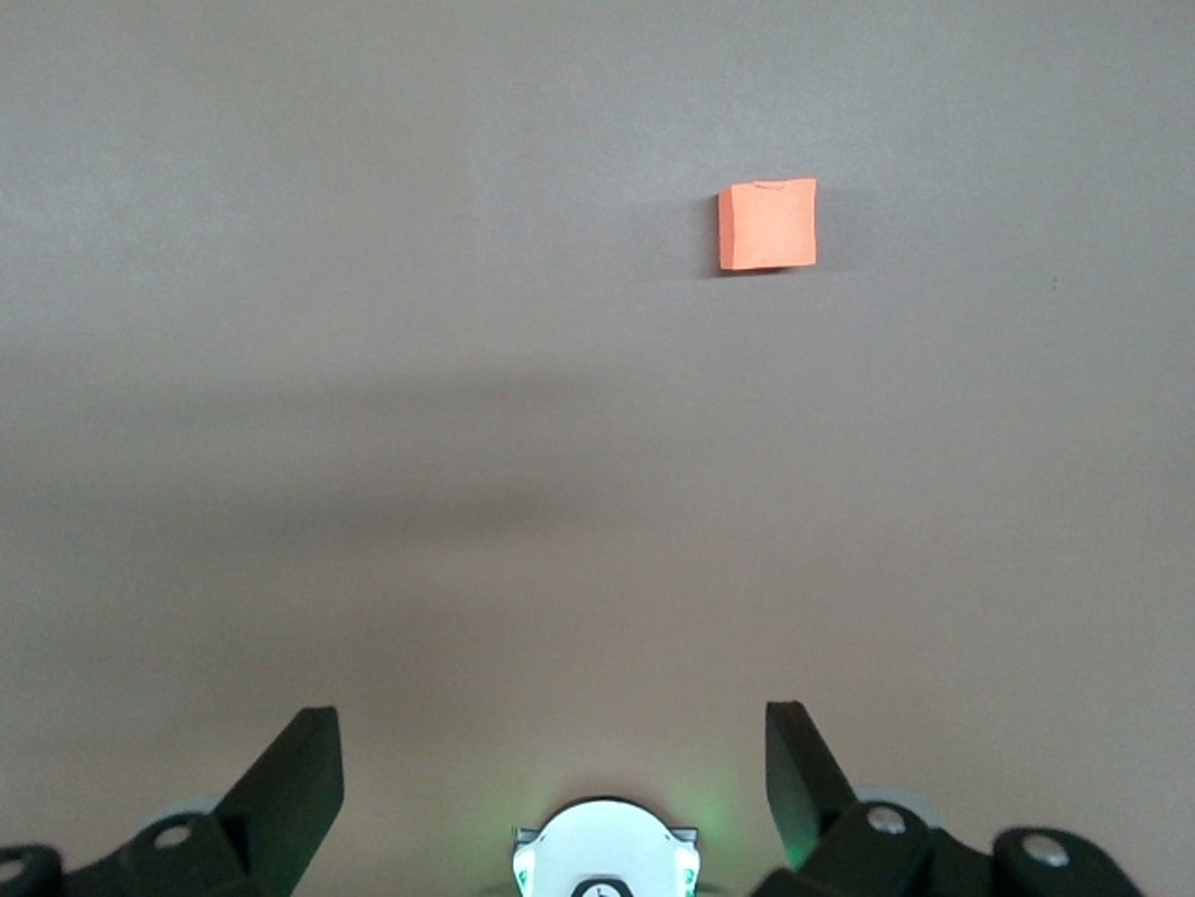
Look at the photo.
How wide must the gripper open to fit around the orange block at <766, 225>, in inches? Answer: 2.9
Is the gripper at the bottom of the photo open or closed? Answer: Open
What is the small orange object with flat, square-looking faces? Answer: A block
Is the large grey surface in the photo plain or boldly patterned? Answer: Plain
